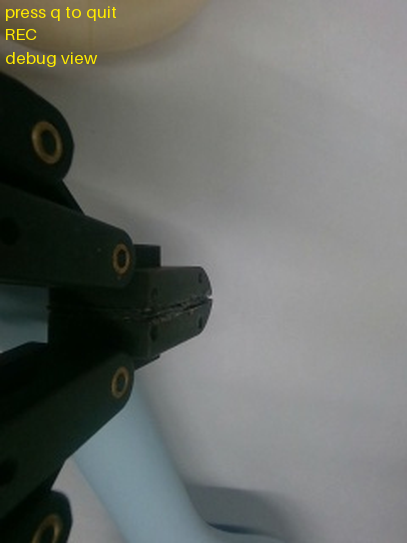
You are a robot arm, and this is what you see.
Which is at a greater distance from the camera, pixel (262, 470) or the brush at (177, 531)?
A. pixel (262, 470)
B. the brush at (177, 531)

A

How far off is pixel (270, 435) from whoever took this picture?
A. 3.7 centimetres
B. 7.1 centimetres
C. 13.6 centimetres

C

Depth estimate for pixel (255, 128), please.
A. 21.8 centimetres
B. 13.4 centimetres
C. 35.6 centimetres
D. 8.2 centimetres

B

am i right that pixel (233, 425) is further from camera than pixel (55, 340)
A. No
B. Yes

B

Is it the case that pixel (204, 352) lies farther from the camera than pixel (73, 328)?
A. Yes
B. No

A

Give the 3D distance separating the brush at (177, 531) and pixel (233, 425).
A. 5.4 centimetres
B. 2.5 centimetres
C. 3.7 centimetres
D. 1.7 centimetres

C

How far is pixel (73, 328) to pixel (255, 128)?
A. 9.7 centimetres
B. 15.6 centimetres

A

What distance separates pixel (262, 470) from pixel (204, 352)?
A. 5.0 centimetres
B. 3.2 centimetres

A

